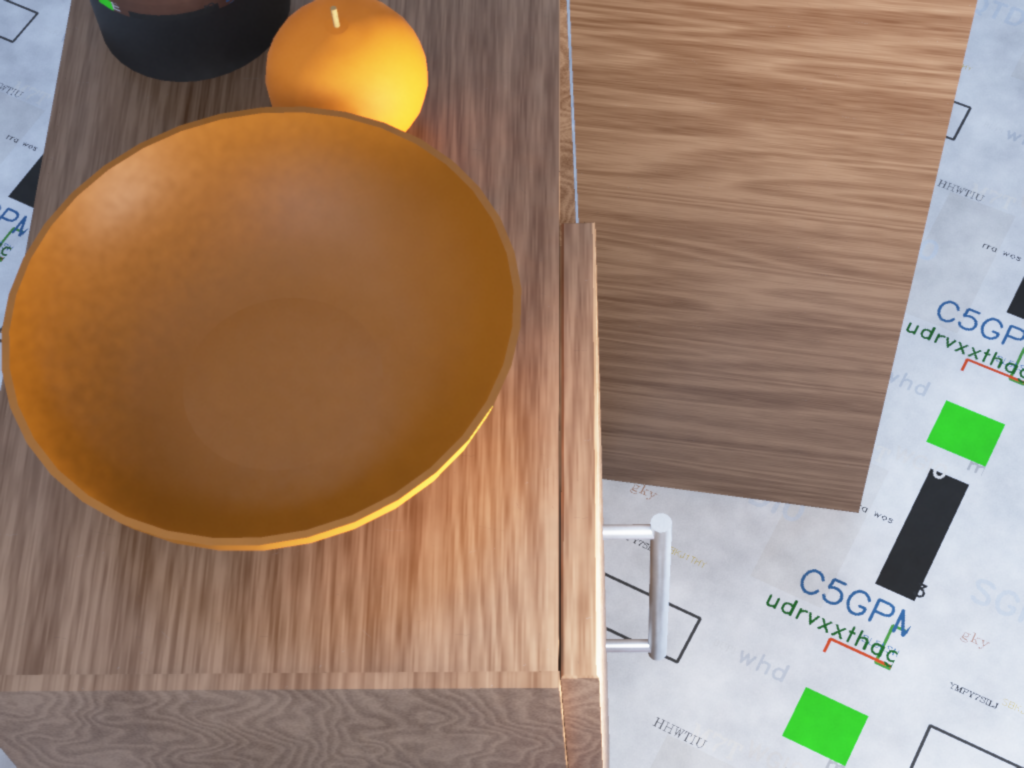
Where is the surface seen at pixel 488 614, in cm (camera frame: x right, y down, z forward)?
(-0.9, 8.5, 68.6)

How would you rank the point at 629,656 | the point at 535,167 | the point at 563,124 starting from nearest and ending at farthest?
1. the point at 535,167
2. the point at 563,124
3. the point at 629,656

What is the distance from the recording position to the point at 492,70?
82.1 cm

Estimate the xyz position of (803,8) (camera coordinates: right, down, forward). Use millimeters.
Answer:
(147, -189, 933)

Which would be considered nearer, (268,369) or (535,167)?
(268,369)

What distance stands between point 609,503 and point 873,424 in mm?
226

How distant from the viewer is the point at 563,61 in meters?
0.99

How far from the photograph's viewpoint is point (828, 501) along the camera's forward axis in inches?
54.01

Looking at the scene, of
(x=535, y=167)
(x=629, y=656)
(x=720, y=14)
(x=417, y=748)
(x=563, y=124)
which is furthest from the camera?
(x=629, y=656)

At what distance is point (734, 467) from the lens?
1353mm

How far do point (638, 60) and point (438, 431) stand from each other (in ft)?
1.17

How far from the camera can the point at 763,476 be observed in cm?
135.7

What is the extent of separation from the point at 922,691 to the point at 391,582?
2.337 feet

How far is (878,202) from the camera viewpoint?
1057 mm

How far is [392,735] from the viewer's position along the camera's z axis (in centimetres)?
71.4

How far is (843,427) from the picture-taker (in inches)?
50.27

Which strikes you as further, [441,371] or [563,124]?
[563,124]

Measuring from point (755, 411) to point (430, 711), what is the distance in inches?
24.77

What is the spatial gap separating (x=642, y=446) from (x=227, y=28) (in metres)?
0.62

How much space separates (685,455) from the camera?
1351 millimetres

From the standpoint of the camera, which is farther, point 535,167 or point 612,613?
point 612,613

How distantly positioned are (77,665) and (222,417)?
11.2cm

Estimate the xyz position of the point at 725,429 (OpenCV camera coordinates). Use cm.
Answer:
(15.0, 3.2, 130.8)
